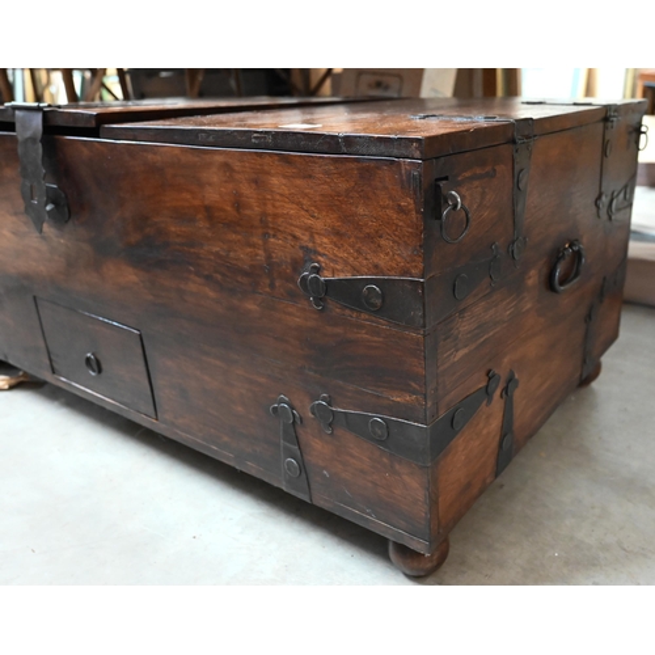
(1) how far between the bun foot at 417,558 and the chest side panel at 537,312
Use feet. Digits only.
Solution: 1.2
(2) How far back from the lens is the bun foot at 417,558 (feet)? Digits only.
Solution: 4.1
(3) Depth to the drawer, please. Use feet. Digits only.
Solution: 5.1
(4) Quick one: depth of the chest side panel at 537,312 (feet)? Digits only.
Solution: 4.5
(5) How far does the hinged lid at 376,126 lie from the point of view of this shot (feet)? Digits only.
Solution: 3.8
